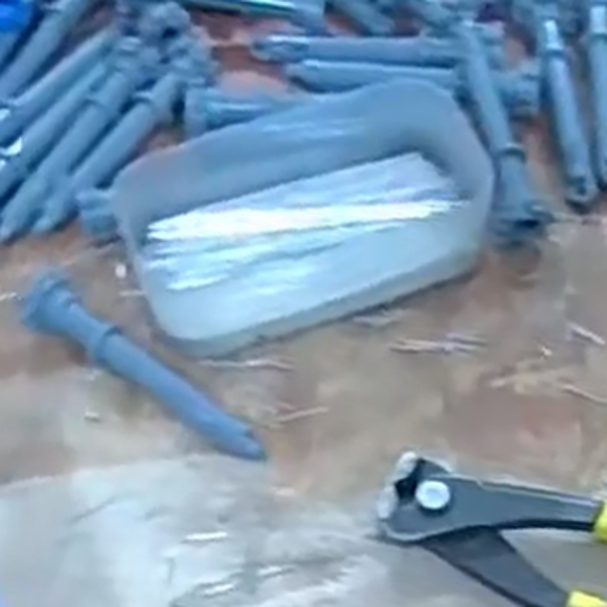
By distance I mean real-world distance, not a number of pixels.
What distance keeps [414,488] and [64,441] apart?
0.374 feet

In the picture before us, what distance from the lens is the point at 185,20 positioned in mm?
516

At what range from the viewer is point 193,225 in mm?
453

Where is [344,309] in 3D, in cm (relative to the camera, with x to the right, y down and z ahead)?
(1.4, 0.2, 43.4)

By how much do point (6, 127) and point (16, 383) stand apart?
108 mm

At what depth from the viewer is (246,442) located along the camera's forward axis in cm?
39.4

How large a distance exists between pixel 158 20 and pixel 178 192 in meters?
0.09

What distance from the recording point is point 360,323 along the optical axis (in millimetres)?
435

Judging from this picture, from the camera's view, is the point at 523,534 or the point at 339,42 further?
the point at 339,42

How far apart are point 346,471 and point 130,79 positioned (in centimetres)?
18.3

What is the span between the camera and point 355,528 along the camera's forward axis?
386 mm

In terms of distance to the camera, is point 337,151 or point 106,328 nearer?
point 106,328

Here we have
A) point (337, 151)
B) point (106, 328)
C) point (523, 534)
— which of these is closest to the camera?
point (523, 534)

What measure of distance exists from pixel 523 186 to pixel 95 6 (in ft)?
0.66

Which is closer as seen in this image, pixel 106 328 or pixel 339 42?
pixel 106 328

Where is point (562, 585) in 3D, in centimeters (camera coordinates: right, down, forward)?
(7.5, 8.1, 36.7)

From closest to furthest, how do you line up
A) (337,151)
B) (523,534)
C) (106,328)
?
(523,534), (106,328), (337,151)

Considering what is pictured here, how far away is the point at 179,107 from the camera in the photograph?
48.7 centimetres

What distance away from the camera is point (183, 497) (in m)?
0.40

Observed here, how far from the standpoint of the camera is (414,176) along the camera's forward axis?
0.47 metres

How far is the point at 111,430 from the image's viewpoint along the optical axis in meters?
0.41

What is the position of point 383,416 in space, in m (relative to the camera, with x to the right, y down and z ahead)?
(0.025, 0.036, 0.411)

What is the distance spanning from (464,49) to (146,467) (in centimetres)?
19.8
